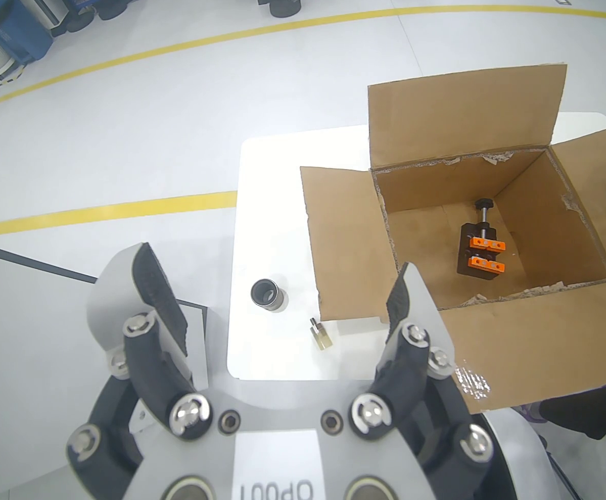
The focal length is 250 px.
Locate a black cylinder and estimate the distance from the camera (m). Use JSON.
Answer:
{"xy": [268, 294], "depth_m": 0.446}

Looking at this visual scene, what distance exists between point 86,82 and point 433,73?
262.1 cm

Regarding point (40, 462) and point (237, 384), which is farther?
point (237, 384)

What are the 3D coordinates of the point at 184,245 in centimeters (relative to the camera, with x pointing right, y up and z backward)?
(-61.3, 2.1, -122.3)

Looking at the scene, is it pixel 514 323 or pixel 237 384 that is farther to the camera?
pixel 237 384

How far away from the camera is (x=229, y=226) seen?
124.1 cm

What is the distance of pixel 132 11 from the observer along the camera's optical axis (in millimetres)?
2136

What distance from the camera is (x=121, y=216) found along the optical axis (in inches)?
51.22

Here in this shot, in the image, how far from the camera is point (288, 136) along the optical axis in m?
0.644

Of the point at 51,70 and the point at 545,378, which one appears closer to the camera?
the point at 545,378

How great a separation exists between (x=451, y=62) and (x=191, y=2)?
2.321 meters

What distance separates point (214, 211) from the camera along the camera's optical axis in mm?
1277

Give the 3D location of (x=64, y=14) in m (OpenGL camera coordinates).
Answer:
(-2.499, 2.499, -2.071)

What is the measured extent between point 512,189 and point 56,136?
255.9 cm

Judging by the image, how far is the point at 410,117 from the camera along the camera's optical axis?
1.202 ft

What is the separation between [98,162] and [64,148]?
1.243ft

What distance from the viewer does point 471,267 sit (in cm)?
46.6

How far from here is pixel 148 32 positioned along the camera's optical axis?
195.4 cm
